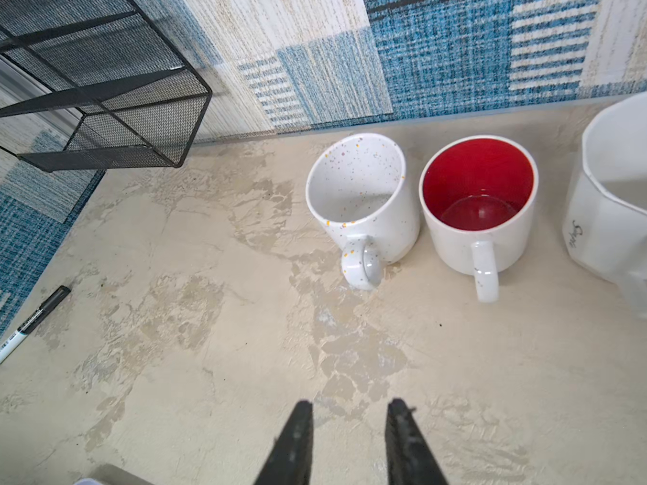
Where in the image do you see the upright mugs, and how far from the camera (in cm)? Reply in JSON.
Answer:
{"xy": [477, 213], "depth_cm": 29.6}

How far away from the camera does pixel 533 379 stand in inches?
9.09

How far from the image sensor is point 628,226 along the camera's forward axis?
0.163 metres

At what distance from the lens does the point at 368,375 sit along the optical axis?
11.25 inches

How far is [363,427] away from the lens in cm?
26.9

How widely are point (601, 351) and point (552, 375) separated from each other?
0.038 meters

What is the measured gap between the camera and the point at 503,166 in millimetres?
255

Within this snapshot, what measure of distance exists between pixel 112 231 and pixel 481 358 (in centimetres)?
58.5

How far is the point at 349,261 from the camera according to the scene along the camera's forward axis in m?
0.241

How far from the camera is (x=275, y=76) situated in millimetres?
443

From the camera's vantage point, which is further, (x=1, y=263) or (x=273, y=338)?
(x=1, y=263)

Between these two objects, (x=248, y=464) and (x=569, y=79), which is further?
(x=569, y=79)

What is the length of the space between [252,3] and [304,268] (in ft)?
0.944

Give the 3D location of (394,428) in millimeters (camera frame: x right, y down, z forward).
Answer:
(18, 44, 80)

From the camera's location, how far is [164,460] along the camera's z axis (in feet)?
1.107

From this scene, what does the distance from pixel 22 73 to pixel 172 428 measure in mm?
612

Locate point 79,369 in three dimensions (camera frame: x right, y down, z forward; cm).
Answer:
(-31.5, 15.5, 45.2)

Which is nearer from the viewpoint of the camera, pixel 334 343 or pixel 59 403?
pixel 334 343
